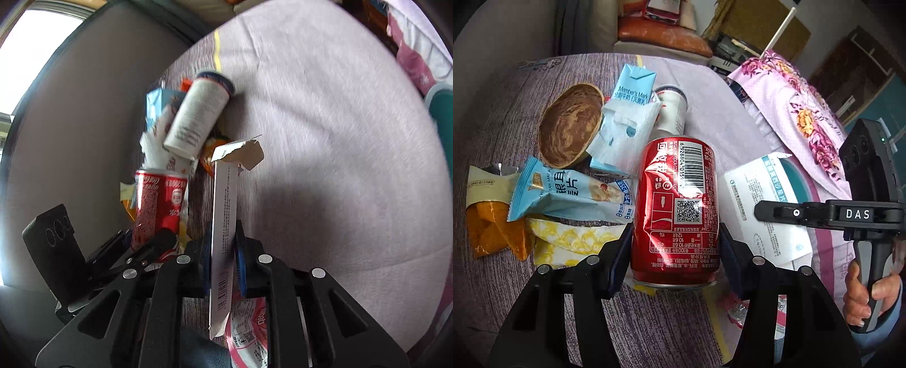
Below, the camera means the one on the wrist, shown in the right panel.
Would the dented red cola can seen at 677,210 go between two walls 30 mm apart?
No
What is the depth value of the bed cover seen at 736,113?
348 mm
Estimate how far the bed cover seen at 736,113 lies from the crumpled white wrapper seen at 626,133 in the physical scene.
304 mm
